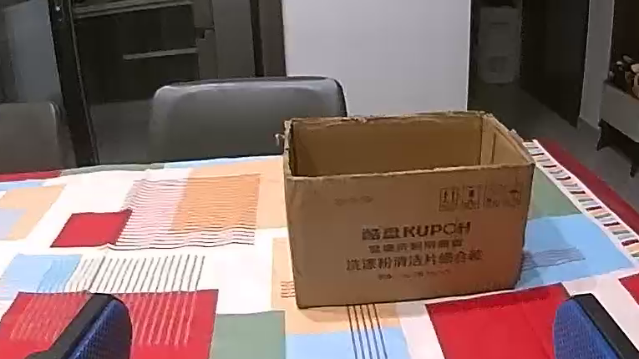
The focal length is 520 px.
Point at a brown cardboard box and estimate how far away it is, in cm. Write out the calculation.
Position in the image: (433, 192)
Opposite edges: (287, 214), (529, 199)
Apparent span = sqrt((529 - 287)**2 + (214 - 199)**2) = 242 px
Actual span ~ 22.7 cm
Depth = focal length * actual span / apparent span = 520 * 22.7 / 242 = 48.8 cm
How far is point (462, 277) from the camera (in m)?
0.50
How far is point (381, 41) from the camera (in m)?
1.57
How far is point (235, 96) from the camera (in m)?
0.92
